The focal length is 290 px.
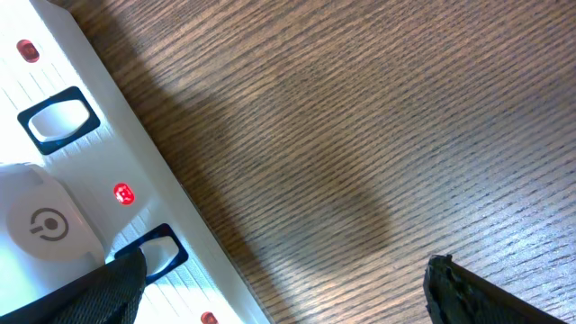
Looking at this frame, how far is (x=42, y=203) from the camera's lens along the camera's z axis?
0.250 ft

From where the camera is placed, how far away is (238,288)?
4.46 inches

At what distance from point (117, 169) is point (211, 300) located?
56 mm

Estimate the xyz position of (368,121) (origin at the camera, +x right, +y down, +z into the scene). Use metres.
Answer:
(0.030, -0.015, 0.106)

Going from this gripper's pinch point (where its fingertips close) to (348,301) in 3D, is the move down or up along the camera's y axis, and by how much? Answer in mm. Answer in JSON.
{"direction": "down", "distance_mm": 23}

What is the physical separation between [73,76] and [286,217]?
0.088 m

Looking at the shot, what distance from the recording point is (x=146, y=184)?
0.325 feet

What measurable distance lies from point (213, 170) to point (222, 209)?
0.053 feet

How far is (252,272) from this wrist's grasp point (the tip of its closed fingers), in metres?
0.031

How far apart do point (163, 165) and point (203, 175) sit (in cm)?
1.6

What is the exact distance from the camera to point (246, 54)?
107mm

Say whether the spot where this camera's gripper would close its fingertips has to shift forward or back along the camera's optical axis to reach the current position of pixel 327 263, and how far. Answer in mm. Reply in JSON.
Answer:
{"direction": "forward", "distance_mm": 22}

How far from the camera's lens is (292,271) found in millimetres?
119

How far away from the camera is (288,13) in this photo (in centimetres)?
10.3

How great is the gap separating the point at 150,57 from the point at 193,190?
54 mm

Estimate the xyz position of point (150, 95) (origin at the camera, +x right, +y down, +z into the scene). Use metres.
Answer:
(-0.052, -0.025, 0.113)

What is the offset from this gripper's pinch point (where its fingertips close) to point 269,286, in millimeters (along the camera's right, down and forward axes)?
(-6, 17, 26)

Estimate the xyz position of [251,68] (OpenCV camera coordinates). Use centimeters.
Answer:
(-1.2, -3.4, 10.7)

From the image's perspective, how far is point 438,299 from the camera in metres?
0.087

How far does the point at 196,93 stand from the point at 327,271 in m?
0.087

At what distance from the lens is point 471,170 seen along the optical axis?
0.104 m

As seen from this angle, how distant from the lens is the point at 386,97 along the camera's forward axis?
0.104 m
